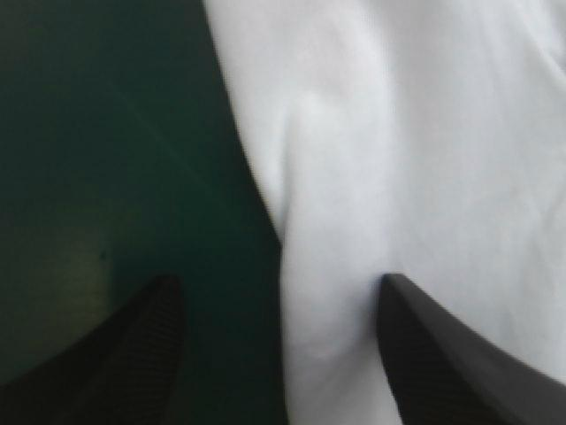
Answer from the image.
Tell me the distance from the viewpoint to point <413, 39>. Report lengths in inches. 4.7 inches
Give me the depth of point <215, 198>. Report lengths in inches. 4.8 inches
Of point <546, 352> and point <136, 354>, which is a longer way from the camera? point <546, 352>
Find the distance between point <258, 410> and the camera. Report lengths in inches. 5.1 inches
